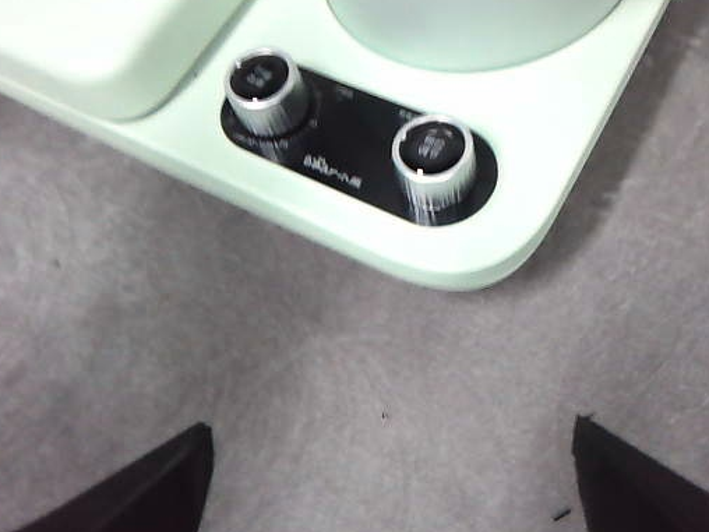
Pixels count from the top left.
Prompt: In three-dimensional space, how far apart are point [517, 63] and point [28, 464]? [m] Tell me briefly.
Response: 0.295 m

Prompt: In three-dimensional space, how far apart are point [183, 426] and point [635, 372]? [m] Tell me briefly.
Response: 0.208 m

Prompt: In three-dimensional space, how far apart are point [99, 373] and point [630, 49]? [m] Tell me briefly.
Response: 0.293 m

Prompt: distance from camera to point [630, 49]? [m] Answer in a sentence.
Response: That's 0.275 m.

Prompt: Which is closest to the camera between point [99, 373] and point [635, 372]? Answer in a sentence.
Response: Point [635, 372] is closer.

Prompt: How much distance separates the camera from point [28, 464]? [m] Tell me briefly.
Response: Roughly 0.308 m.

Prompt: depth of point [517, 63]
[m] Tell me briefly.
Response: About 0.281 m from the camera.

